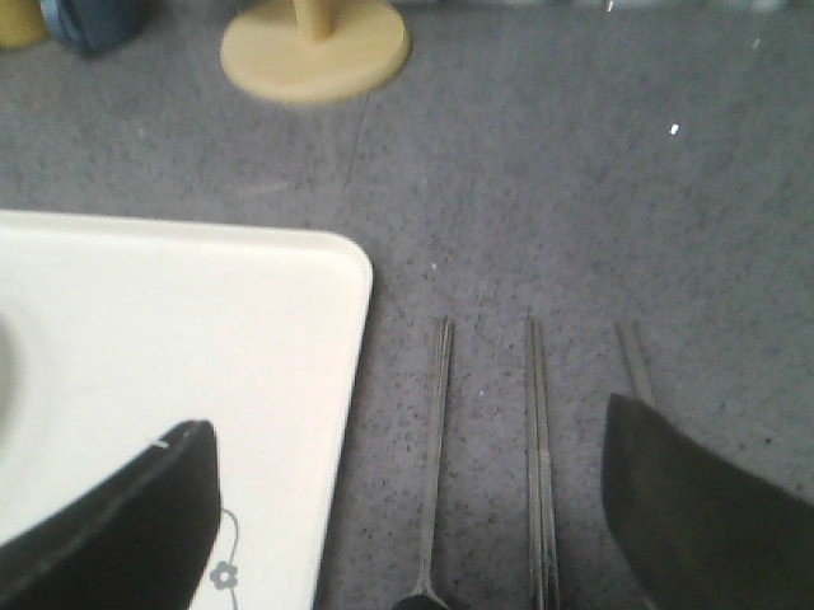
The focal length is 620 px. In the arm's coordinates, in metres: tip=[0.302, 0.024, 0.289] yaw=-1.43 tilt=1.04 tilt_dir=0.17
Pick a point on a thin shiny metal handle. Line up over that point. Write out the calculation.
Thin shiny metal handle: pixel (445, 327)
Spot straight below the gripper: below the image
Offset right in the image ≈ 0.009 m
Offset up in the image ≈ 0.146 m
Image right, in the arm's axes = (cos(yaw), sin(yaw)) = (cos(-1.43), sin(-1.43)) = (0.140, -0.990)
Image up, in the arm's axes = (-sin(yaw), cos(yaw)) = (0.990, 0.140)
Move = offset right × image right + offset up × image up = 0.009 × (0.140, -0.990) + 0.146 × (0.990, 0.140) = (0.146, 0.012) m
Target = tip + move = (0.302, 0.024) + (0.146, 0.012) = (0.448, 0.036) m
Length of the move = √(0.146² + 0.012²) = 0.146 m
Lined up to begin with (within 0.02 m)? 0.146 ≥ 0.02, so no
